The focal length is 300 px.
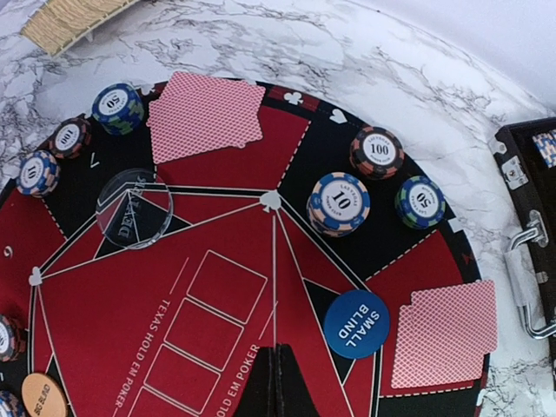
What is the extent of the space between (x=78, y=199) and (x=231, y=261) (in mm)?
137

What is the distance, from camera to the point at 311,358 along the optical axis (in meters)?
0.184

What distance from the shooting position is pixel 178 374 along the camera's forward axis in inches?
6.95

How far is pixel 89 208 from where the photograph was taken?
8.20 inches

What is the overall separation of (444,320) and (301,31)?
299 mm

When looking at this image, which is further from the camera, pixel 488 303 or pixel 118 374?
pixel 488 303

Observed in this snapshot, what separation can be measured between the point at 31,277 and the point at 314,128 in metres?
0.267

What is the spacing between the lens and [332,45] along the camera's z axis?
0.889 ft

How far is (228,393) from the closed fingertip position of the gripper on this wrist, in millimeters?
114

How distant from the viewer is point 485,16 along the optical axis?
24.4 centimetres

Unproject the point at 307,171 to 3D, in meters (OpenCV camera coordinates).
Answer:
(0.027, -0.026, 0.224)

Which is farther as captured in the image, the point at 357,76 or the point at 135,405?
the point at 357,76

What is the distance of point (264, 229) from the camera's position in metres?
0.210

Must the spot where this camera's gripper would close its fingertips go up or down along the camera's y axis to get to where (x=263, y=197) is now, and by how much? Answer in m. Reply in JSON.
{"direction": "up", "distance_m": 0.058}

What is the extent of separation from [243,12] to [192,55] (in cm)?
8.4

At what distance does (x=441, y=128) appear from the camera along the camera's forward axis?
248 millimetres

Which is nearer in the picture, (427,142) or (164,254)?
(164,254)

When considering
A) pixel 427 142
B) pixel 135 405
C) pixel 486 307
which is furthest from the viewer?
pixel 427 142

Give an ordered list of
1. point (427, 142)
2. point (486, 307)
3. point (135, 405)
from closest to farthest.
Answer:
point (135, 405) < point (486, 307) < point (427, 142)

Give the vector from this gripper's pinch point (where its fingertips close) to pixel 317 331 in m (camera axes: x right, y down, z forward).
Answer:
(0.031, 0.033, 0.097)

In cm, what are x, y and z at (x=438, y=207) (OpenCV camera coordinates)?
(12.8, 0.1, 20.6)

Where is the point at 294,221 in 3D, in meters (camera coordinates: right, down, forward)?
(0.016, 0.011, 0.213)

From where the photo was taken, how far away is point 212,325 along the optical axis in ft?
0.618

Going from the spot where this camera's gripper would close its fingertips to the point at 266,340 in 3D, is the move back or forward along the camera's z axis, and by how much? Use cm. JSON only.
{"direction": "forward", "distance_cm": 9.3}

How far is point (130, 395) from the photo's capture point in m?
0.169

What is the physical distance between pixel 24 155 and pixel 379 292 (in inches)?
13.34

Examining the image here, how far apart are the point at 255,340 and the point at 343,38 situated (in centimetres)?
29.3
